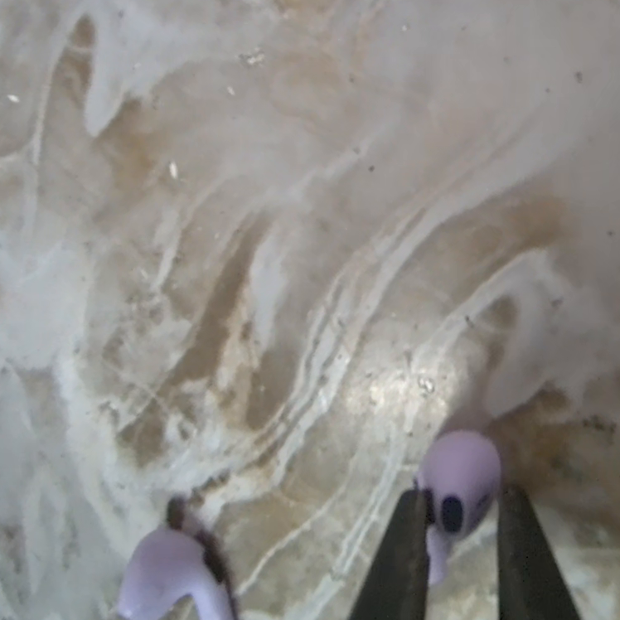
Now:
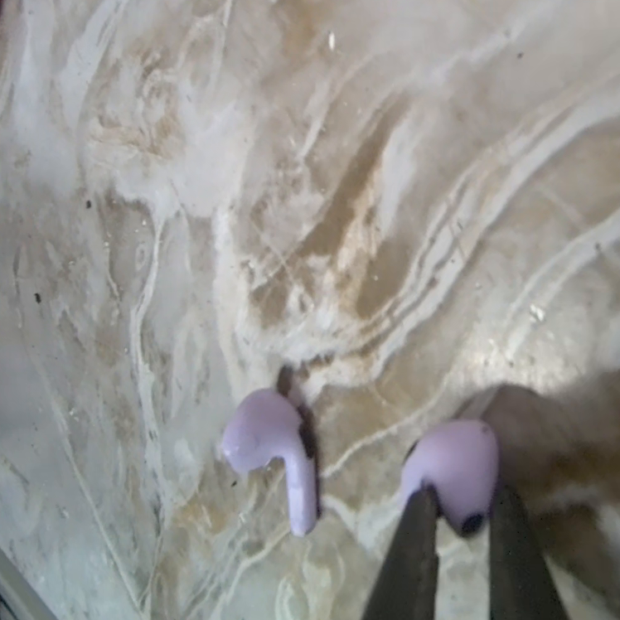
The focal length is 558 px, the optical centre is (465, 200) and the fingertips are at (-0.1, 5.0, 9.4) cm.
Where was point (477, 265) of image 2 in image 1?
[363, 355]
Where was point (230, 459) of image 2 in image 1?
[128, 617]
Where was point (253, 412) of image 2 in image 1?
[149, 558]
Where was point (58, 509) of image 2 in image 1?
out of view
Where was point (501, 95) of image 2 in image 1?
[360, 204]
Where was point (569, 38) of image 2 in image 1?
[413, 151]
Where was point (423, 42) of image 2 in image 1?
[274, 164]
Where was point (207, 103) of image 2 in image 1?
[25, 246]
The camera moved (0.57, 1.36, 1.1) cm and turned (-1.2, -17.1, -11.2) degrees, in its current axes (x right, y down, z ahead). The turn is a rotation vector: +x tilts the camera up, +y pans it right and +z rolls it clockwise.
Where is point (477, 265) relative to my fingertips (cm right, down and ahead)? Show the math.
Same point in image 1: (363, 355)
Lens distortion: small, but non-square pixels can throw off triangulation
Estimated depth ≈ 9.6 cm
Right of the camera = (x − centre x) × depth ÷ focal length = (477 − 465) × 9.6 ÷ 558 = 0.2 cm
Down from the camera = (y − centre y) × depth ÷ focal length = (265 − 200) × 9.6 ÷ 558 = 1.1 cm
Offset = (right, down, depth) − fingertips = (0.2, 1.1, 9.6) − (-0.1, 5.0, 9.4) = (0.3, -3.9, 0.2) cm
If I closed now, would that point be between the fingertips? no
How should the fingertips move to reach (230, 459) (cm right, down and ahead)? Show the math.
Same point in image 1: (128, 617)
Lens distortion: small, but non-square pixels can throw off triangulation
Estimated depth ≈ 12.0 cm
Right of the camera ≈ -5.1 cm
Down from the camera ≈ 5.2 cm
Offset = (right, down, depth) − fingertips = (-5.1, 5.2, 12.0) − (-0.1, 5.0, 9.4) = (-5.0, 0.2, 2.6) cm
If I closed now, would that point be between the fingertips? no
